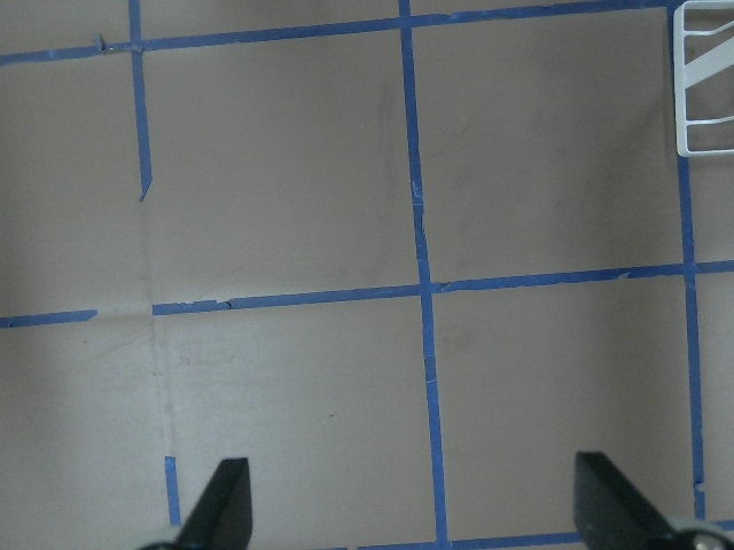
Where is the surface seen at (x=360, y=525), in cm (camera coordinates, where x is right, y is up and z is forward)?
(-0.8, -23.2, 49.3)

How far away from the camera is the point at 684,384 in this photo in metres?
0.48

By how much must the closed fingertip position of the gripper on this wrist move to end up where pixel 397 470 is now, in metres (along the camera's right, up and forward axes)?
(0.014, -0.122, 0.331)

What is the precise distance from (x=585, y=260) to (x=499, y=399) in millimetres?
148

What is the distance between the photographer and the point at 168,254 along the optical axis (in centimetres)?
48.6

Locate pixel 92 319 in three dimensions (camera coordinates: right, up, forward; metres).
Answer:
(-0.254, -0.040, 0.489)

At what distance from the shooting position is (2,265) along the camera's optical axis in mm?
488

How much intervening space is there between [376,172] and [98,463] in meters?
0.37

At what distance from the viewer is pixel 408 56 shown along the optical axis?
476 mm

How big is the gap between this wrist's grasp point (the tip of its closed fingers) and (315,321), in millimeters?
332

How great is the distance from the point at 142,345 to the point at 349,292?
0.642 feet

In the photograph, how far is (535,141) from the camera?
47.7cm

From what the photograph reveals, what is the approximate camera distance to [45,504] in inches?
19.55

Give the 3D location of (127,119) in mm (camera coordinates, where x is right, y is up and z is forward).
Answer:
(-218, 141, 482)

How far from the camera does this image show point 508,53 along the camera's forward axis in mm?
474

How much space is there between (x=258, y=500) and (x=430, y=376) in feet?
0.65

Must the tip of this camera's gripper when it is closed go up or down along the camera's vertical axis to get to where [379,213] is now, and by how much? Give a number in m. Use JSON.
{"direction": "up", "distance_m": 0.113}

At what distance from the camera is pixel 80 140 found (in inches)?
19.03

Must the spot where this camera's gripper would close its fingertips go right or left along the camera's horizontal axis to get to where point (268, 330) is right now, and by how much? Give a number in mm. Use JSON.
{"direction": "left", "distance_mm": 103}

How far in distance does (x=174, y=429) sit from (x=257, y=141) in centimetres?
27.5

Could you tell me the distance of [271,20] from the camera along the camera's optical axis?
47.7 cm

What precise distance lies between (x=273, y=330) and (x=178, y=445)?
5.47 inches
